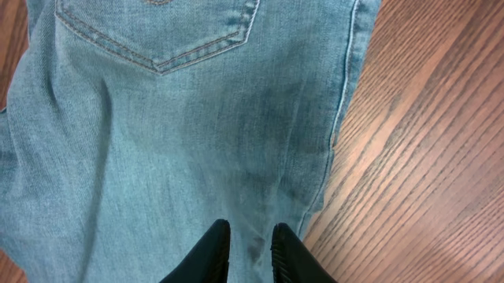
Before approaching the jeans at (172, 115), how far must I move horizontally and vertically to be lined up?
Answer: 0.060 metres to the left, 0.006 metres up
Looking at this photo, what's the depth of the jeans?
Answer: 0.191 metres
